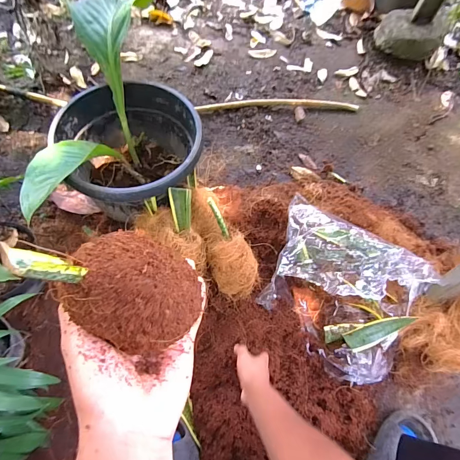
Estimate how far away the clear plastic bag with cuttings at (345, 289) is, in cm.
79.1
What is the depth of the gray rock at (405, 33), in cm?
123.4
